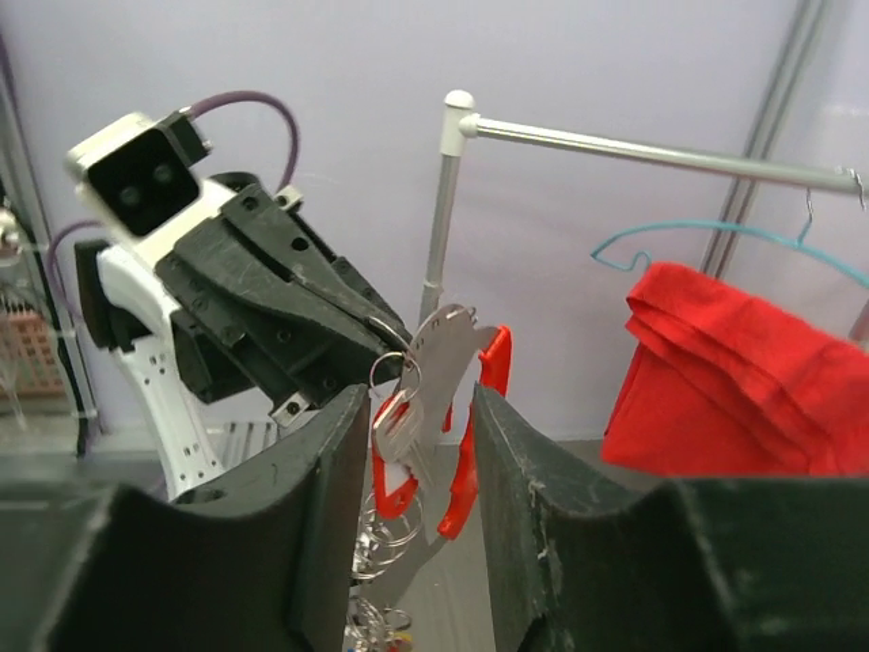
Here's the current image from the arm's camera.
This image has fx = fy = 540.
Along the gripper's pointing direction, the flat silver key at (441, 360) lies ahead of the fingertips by 3.6cm.
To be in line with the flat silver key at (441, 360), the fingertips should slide 0.8cm right.
